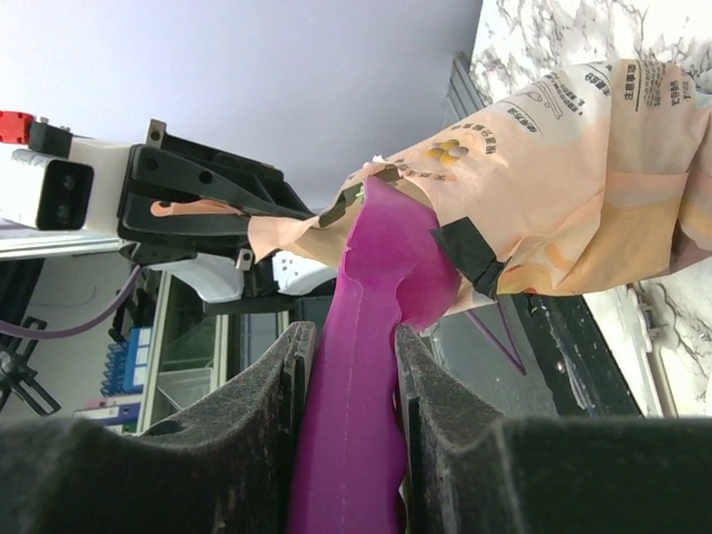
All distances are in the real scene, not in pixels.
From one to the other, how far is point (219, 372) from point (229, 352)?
108mm

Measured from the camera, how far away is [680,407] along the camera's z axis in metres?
0.32

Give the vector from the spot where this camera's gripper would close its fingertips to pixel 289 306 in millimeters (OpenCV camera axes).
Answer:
(-95, 37, 549)

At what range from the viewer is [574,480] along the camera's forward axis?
0.03 meters

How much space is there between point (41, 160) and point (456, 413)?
0.922 ft

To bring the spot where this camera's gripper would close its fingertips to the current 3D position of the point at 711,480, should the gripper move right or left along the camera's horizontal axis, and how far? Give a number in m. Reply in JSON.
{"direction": "right", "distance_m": 0.023}

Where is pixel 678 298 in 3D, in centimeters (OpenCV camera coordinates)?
(21.6, 2.1, 31.3)

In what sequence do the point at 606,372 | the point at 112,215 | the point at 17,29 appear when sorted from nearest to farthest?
the point at 112,215 → the point at 606,372 → the point at 17,29

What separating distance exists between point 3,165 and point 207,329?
2.27 meters

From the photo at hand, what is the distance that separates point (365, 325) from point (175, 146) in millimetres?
247

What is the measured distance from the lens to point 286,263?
655 mm

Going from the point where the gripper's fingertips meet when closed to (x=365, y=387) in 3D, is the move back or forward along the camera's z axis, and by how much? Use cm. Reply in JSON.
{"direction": "back", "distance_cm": 3.8}

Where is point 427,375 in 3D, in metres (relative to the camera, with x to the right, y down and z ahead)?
(0.014, 0.022, 0.097)

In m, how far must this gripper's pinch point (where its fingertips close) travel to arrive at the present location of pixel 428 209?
0.07

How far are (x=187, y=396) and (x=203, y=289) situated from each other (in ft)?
6.11

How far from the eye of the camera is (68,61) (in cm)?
65.3

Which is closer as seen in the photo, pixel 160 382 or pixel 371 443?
pixel 371 443

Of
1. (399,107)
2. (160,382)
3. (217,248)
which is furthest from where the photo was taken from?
(160,382)

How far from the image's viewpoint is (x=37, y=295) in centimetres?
303.9

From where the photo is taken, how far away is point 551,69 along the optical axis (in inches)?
17.61

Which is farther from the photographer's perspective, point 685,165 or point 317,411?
point 685,165

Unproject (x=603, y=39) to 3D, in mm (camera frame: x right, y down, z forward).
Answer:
(192, -176, 365)

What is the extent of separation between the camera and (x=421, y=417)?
0.08 metres

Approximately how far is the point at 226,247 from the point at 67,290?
318.0 centimetres

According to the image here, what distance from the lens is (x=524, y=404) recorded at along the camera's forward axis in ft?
1.92

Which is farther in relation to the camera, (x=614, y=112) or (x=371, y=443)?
(x=614, y=112)

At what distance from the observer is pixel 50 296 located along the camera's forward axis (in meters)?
3.02
